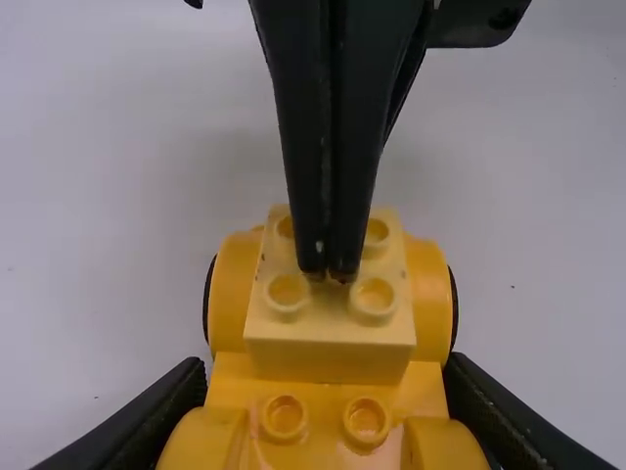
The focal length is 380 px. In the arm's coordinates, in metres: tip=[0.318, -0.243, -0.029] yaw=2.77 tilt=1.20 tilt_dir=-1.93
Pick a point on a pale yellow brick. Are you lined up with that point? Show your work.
Pale yellow brick: at (327, 345)
Going straight down, the gripper lands at: (323, 377)
Gap right in the picture ~ 0.001 m
Gap up in the picture ~ -0.004 m
Picture right, in the arm's axes = (cos(yaw), sin(yaw)) = (cos(2.77), sin(2.77)) = (-0.932, 0.363)
Picture up, in the arm's axes = (-sin(yaw), cos(yaw)) = (-0.363, -0.932)
Move = gap right * picture right + gap up * picture up = 0.001 * (-0.932, 0.363) + (-0.004) * (-0.363, -0.932) = (0.001, 0.004) m
New position = tip + move = (0.318, -0.243) + (0.001, 0.004) = (0.319, -0.239) m
Distance to move = sqrt(0.001**2 + 0.004**2) = 0.004 m
Lined up (within 0.02 m)? 0.004 < 0.02, so yes
